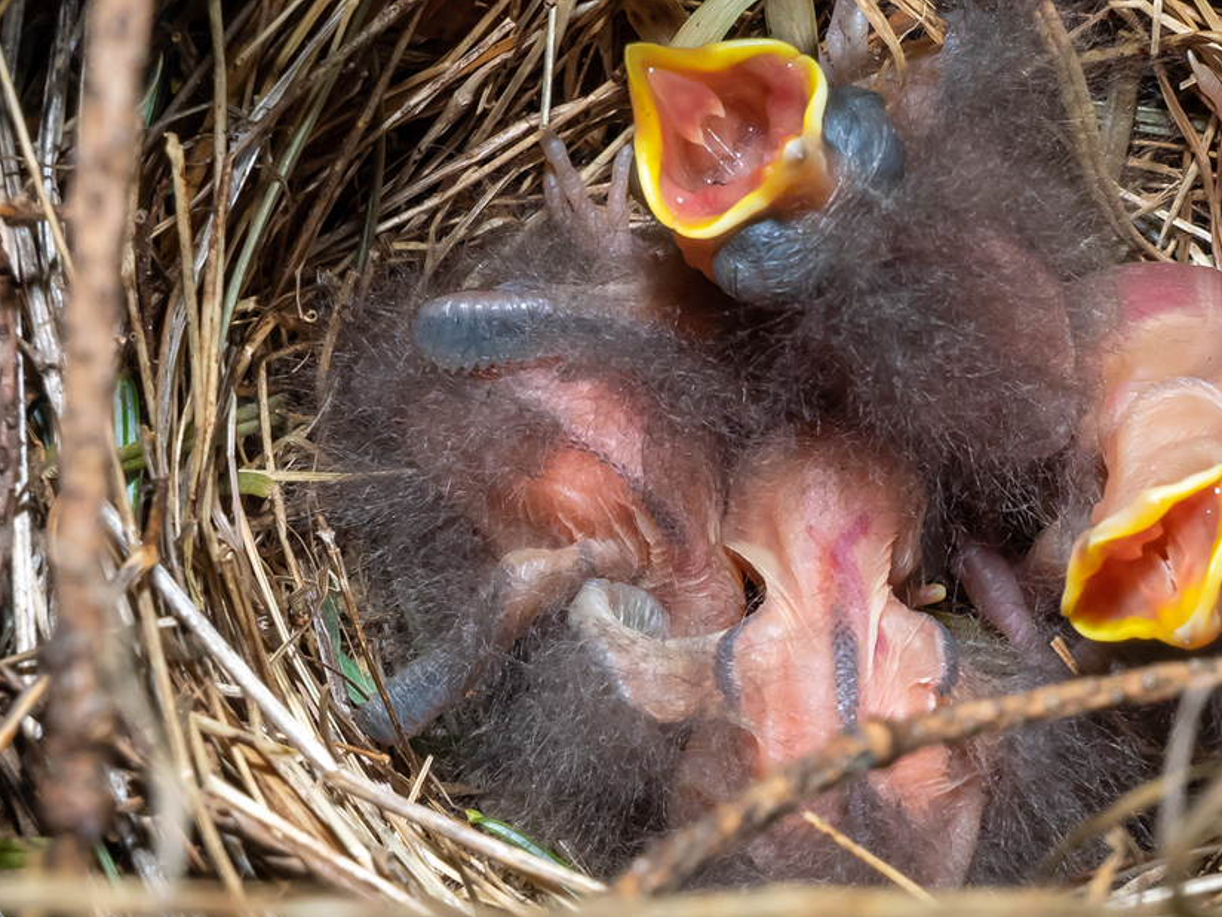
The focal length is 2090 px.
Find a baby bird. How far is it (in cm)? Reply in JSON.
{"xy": [555, 444], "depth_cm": 13.1}
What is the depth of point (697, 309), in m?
0.132
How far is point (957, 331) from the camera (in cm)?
12.3
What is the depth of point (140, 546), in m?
0.108
